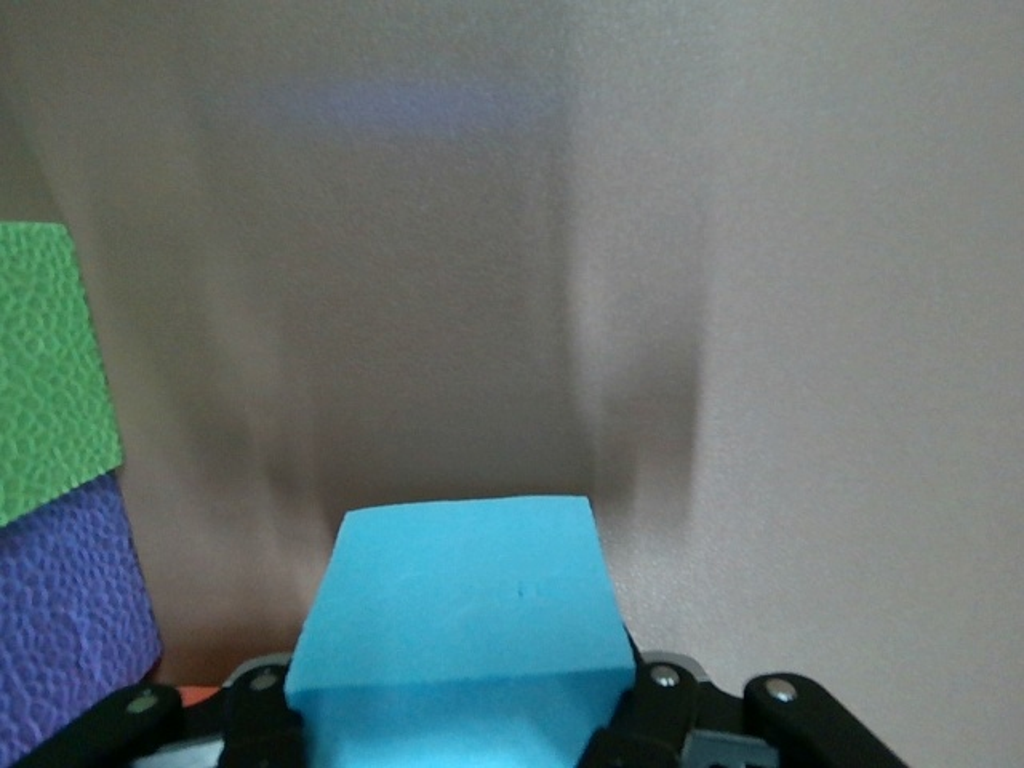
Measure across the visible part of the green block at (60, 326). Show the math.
Real size: about 6.4 cm
Edge pixels: (60, 226), (60, 495)
Size in pixels = 495 - 226 = 269 px
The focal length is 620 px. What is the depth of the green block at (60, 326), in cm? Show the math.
Depth = focal length * real size / size in pixels = 620 * 6.4 / 269 = 14.8 cm
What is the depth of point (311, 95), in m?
0.142
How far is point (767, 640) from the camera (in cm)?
17.1
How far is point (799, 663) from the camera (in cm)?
17.3
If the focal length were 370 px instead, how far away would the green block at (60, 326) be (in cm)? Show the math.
Depth = focal length * real size / size in pixels = 370 * 6.4 / 269 = 8.8 cm
